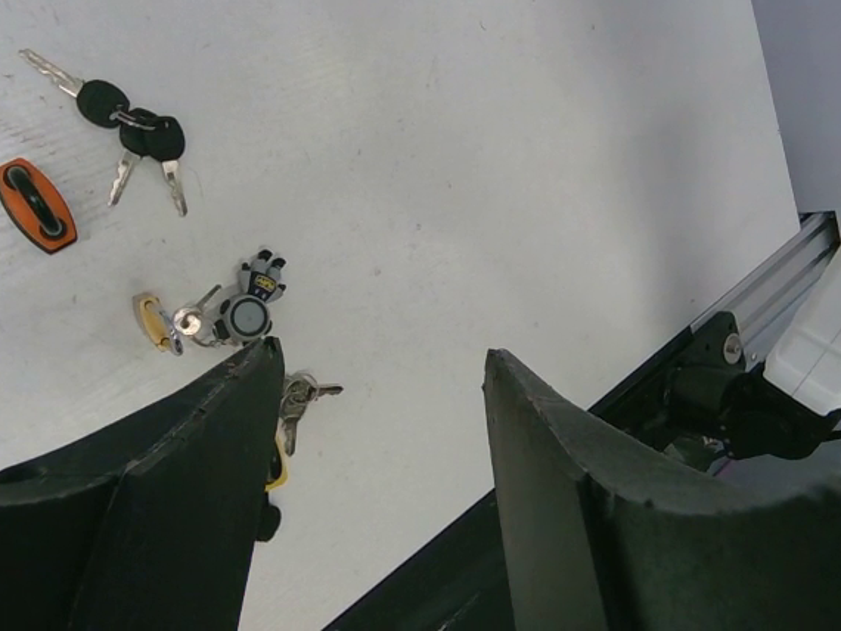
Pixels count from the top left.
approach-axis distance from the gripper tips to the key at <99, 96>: 0.198 m.
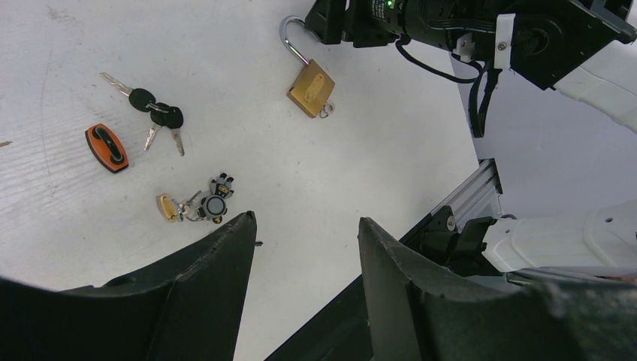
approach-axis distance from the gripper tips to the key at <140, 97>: 0.200 m.
